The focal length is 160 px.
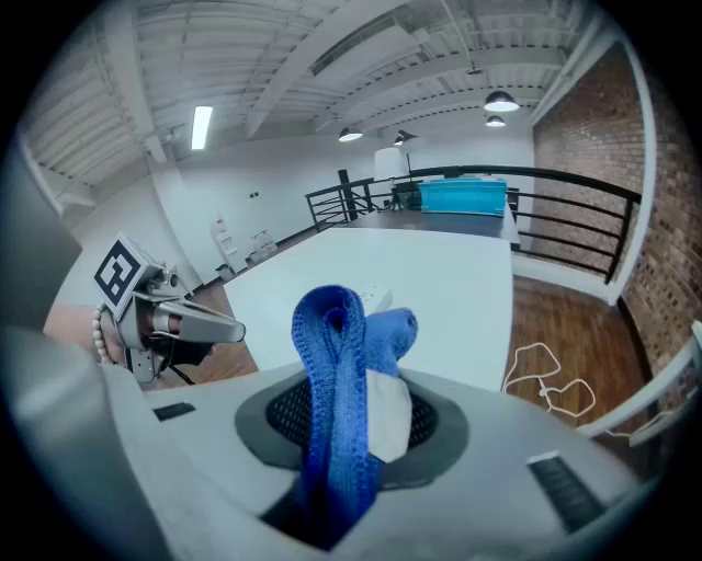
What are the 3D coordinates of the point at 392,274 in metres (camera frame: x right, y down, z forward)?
(0.090, -0.008, 0.356)

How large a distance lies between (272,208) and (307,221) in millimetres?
1012

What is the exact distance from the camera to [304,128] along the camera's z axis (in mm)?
3627

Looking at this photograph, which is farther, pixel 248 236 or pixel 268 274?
pixel 248 236

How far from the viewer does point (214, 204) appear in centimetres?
294.1

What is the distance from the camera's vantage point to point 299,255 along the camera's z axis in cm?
61.7

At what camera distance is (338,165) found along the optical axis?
4.50 meters

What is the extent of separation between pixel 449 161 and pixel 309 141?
3.88 meters

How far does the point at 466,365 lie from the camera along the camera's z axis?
155 mm

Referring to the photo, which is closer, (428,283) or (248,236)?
(428,283)

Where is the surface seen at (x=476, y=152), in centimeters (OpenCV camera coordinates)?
(305.8, -306.1, 285.6)

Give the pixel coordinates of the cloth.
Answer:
(338, 373)

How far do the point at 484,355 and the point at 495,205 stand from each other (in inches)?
26.03

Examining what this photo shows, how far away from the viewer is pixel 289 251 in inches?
28.05

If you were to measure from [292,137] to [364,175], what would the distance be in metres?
2.58

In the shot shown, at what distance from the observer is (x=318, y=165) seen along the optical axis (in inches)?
164.60

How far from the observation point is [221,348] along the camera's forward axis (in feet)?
4.58

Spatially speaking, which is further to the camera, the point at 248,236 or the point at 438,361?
the point at 248,236
